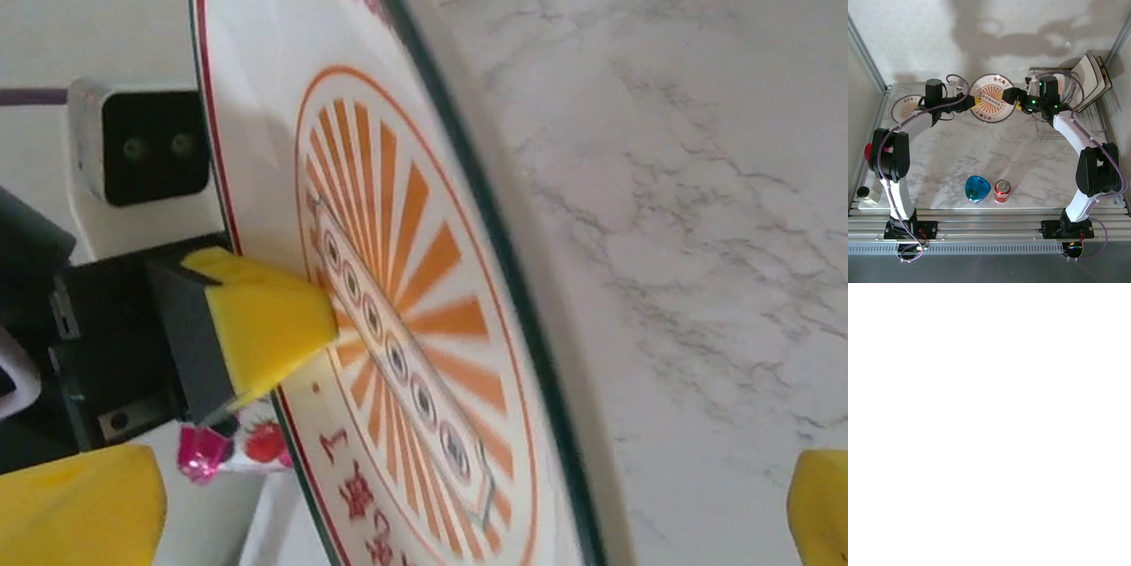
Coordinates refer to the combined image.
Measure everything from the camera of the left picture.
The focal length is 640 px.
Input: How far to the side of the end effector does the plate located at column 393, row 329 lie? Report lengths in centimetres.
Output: Maybe 1.9 cm to the left.
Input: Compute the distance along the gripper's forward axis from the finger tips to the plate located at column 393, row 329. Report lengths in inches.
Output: Around 2.0 in to go.
